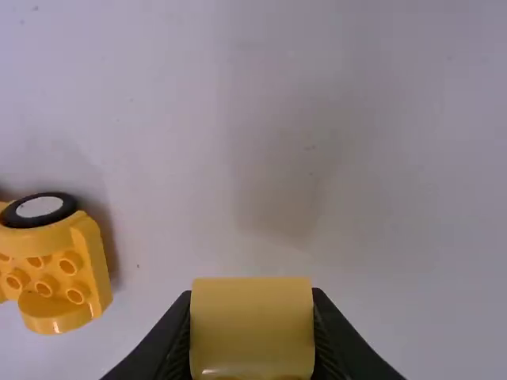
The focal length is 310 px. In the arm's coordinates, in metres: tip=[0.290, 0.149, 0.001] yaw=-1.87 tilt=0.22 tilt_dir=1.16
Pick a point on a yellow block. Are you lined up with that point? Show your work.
Yellow block: at (252, 328)
Going straight down, the gripper lands at: (256, 307)
Gap right in the picture ≈ 0.002 m
Gap up in the picture ≈ 0.010 m (as if seen from straight overhead; perspective puts the point's pixel below the landing spot)
Picture right, in the arm's axes = (cos(yaw), sin(yaw)) = (cos(-1.87), sin(-1.87)) = (-0.295, -0.956)
Picture up, in the arm's axes = (-sin(yaw), cos(yaw)) = (0.956, -0.295)
Move = gap right × picture right + gap up × picture up = 0.002 × (-0.295, -0.956) + 0.010 × (0.956, -0.295) = (0.009, -0.005) m
Goal = tip + move = (0.290, 0.149) + (0.009, -0.005) = (0.299, 0.144) m
Length of the move = √(0.009² + (-0.005)²) = 0.010 m
Lined up (within 0.02 m)? 0.010 < 0.02, so yes
